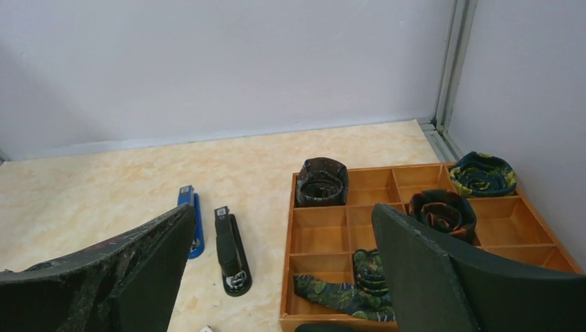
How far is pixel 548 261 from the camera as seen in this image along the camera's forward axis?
372mm

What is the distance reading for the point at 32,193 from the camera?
2.248 feet

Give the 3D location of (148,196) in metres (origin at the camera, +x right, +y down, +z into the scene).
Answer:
(-0.303, 0.059, 0.622)

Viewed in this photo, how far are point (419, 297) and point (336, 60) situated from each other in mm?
630

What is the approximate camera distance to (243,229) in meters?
0.517

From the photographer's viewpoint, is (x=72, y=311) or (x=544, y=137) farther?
(x=544, y=137)

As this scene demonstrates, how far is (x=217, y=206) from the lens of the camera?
57.0cm

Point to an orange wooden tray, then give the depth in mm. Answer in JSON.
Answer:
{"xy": [287, 270], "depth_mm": 391}

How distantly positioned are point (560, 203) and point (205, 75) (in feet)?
2.224

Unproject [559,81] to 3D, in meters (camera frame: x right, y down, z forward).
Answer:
(0.334, -0.109, 0.370)

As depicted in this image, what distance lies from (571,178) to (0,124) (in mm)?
1194

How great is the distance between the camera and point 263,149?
0.697 metres

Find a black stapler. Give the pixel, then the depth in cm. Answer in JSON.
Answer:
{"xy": [231, 252], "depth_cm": 41.0}

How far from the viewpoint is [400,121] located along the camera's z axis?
2.440ft

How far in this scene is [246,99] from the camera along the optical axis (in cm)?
72.2

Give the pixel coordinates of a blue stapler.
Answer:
(198,232)

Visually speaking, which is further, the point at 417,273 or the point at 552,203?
the point at 552,203

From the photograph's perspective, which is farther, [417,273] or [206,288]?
[206,288]

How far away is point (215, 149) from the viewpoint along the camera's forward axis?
2.376 feet
